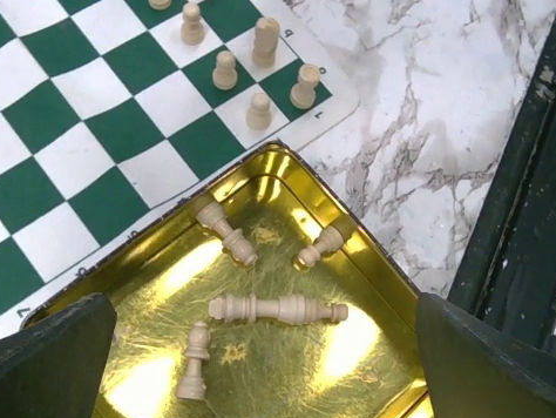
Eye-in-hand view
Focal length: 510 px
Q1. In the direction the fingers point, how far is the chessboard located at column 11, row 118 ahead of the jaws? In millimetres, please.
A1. 182 millimetres

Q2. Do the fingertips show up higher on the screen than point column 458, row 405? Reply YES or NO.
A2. YES

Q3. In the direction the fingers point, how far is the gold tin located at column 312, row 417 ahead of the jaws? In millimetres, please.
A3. 28 millimetres

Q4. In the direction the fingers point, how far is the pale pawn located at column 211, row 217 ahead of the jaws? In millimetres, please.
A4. 121 millimetres

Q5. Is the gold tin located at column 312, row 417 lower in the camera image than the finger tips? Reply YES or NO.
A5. YES

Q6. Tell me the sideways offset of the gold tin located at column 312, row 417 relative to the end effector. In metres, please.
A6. Right by 0.02 metres

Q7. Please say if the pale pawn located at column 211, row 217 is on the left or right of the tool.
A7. Left

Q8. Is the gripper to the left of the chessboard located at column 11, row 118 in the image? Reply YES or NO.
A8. NO

